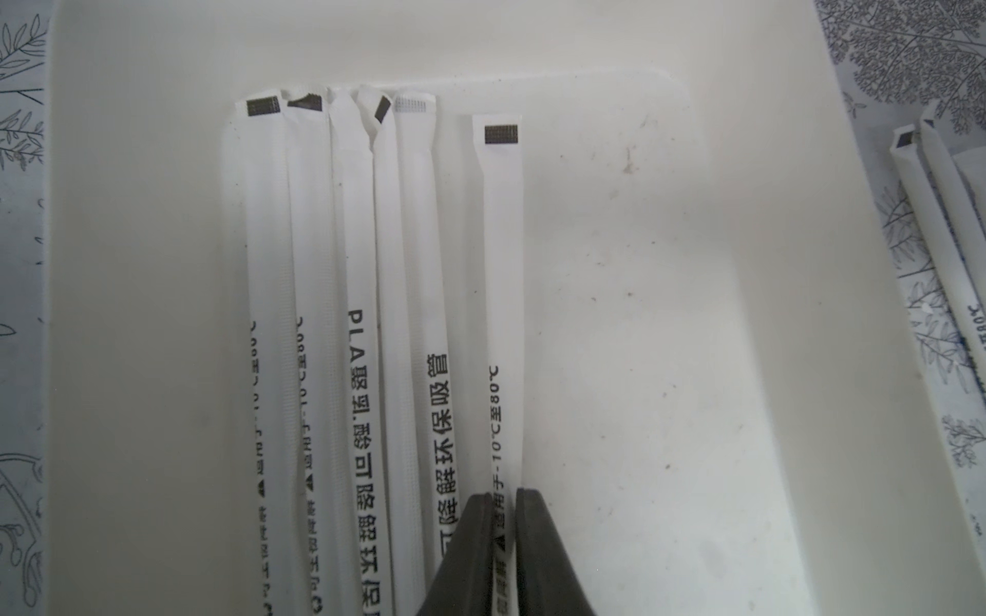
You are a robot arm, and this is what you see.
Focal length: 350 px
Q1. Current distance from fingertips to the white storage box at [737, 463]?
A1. 7.8 cm

